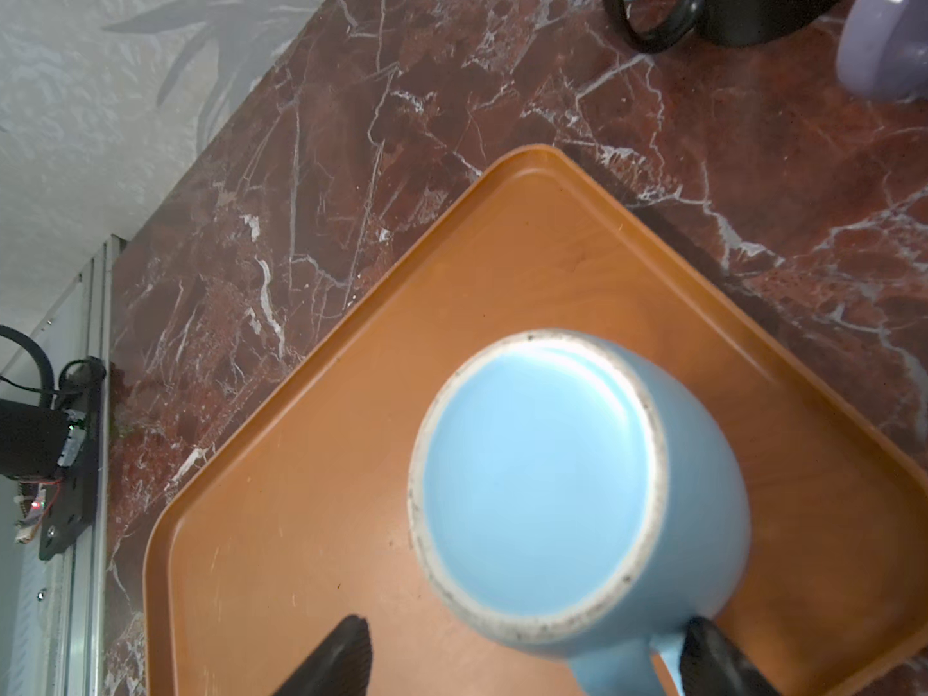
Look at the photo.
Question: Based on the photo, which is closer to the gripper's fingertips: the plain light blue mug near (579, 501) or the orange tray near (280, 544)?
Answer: The plain light blue mug.

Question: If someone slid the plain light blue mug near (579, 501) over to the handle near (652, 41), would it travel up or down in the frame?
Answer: Up.

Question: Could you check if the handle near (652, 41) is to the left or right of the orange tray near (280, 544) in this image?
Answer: Right.

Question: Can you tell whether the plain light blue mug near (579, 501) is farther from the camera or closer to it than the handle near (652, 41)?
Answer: Closer.

